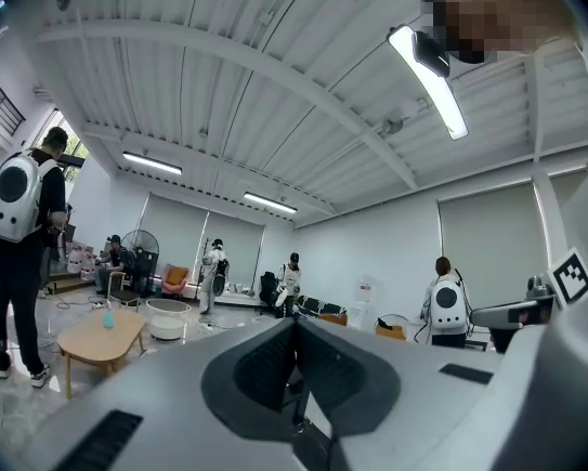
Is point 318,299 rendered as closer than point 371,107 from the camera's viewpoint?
No

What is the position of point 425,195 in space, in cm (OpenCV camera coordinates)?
(223.1, -69.4, 232.1)

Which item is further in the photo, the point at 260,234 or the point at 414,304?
the point at 260,234

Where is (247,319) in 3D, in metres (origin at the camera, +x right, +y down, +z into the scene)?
(-0.990, 1.802, 3.163)

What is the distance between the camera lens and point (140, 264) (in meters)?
2.661

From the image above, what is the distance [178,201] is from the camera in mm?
3695

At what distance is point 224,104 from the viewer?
1.531 m

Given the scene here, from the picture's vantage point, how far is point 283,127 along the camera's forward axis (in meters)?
1.842

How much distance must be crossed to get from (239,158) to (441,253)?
137.95 inches

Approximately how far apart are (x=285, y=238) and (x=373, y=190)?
3018mm

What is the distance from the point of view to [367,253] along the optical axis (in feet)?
9.819

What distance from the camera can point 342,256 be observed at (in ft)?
11.465

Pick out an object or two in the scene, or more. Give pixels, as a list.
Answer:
- teal bottle [107, 316]

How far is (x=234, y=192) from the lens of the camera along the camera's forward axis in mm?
3812

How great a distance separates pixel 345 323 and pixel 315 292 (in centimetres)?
119.2

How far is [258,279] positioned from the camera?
4.514 m

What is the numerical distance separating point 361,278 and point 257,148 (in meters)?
2.693

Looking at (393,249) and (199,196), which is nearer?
(393,249)
